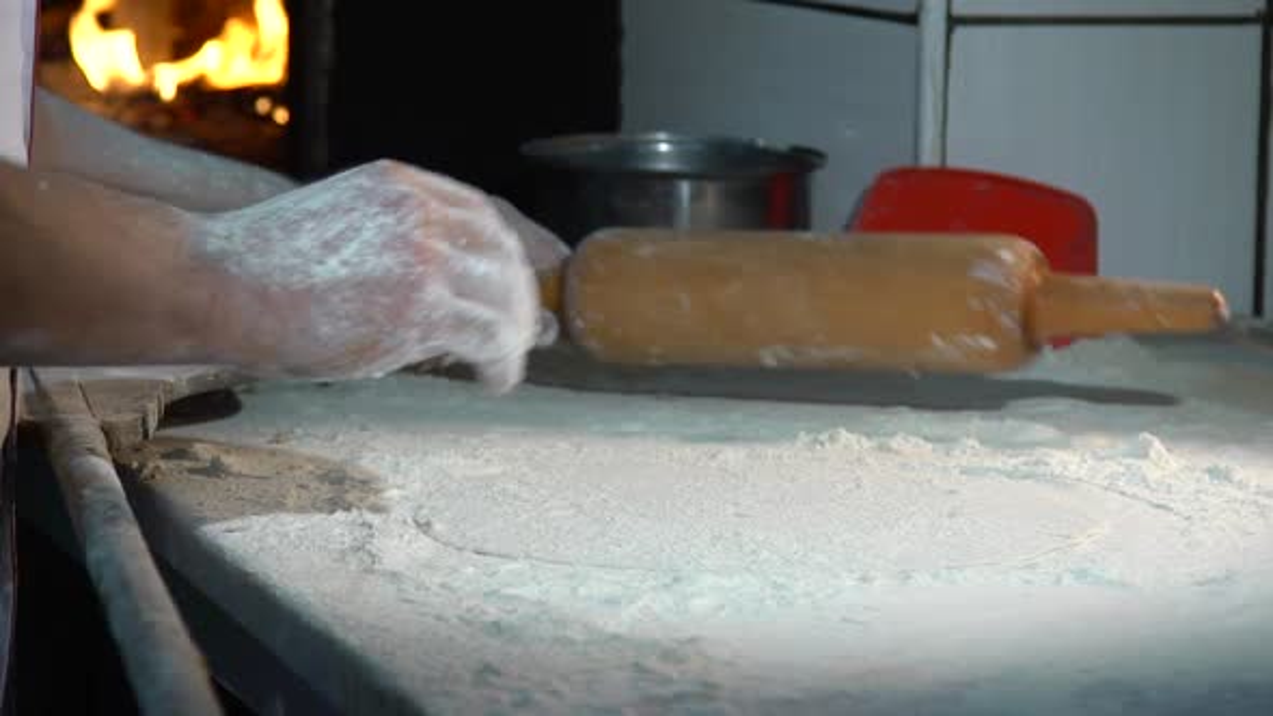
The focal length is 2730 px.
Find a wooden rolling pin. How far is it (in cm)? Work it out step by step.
Location: (846, 300)
Opposite edges: (542, 294), (1222, 307)
Span in pixels = sqrt((1222 - 542)**2 + (307 - 294)**2) = 680 px
True span ~ 38.4 cm
Depth = focal length * true span / span in pixels = 2730 * 38.4 / 680 = 154.2 cm
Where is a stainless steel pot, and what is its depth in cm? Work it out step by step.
Location: (667, 182)
Opposite edges: (534, 182), (808, 184)
Span in pixels = sqrt((808 - 534)**2 + (184 - 182)**2) = 274 px
True span ~ 20.6 cm
Depth = focal length * true span / span in pixels = 2730 * 20.6 / 274 = 205.2 cm
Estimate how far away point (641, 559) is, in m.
1.283
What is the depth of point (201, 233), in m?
1.251
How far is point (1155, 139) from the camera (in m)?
2.160
